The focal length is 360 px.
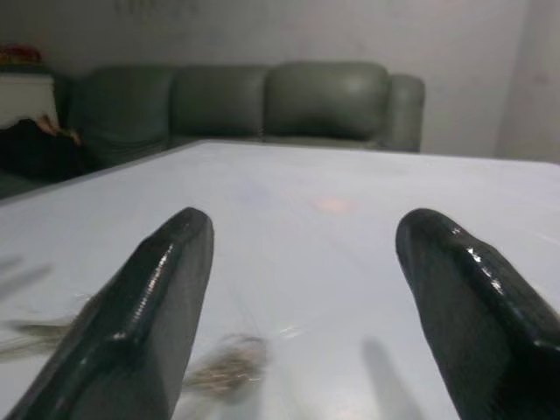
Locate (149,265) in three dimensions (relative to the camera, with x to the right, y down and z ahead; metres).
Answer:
(-0.025, 0.012, 0.068)

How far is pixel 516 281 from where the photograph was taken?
0.214ft

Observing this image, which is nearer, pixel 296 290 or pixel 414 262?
pixel 414 262

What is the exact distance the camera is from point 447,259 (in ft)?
0.251

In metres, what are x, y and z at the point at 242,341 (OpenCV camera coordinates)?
(-0.021, 0.079, 0.203)

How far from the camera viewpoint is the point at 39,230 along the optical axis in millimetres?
344

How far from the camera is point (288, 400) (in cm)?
16.7

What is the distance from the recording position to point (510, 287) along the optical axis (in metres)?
0.064

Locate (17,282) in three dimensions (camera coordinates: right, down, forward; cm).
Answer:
(-19.0, 5.6, 25.7)

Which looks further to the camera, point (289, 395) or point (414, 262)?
point (289, 395)

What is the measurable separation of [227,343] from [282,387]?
43mm

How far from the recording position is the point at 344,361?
190 millimetres

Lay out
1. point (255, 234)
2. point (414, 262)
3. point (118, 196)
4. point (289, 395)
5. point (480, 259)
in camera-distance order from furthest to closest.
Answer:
point (118, 196)
point (255, 234)
point (289, 395)
point (414, 262)
point (480, 259)

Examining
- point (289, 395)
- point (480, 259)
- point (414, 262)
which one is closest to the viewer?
point (480, 259)

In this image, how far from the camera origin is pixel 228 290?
0.253 metres

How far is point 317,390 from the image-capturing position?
0.566 feet

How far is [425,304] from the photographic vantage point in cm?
8.8

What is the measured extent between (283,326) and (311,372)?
3.8 cm

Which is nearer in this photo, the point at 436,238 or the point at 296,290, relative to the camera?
the point at 436,238

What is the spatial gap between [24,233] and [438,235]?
1.238 ft

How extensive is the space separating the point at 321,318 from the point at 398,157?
1.924ft

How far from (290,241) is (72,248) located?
0.194 meters

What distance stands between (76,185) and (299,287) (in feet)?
1.281
